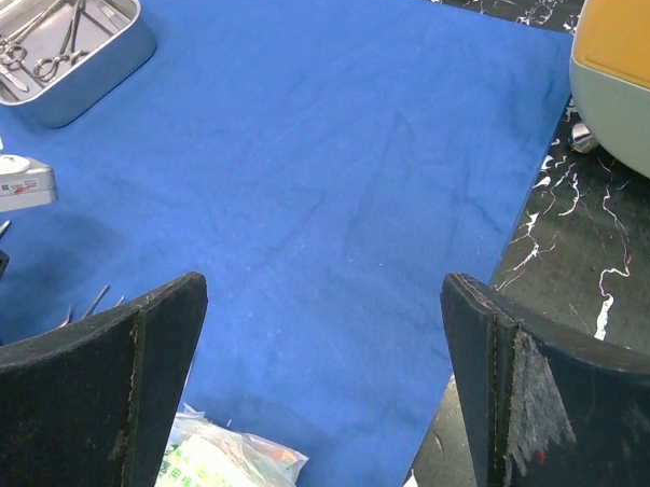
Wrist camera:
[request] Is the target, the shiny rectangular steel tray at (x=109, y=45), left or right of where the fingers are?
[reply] left
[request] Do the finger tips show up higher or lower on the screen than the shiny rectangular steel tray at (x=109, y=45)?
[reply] lower
